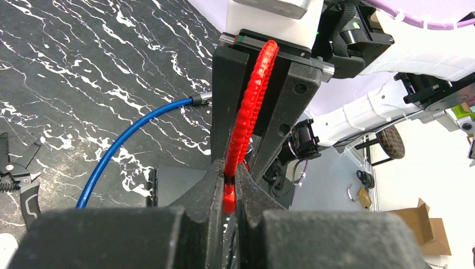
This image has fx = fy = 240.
To line the gripper up with the pliers, it needs to move 27.7 centimetres to the left.
The approach-axis offset between the TCP and the pliers is 8.1 centimetres.
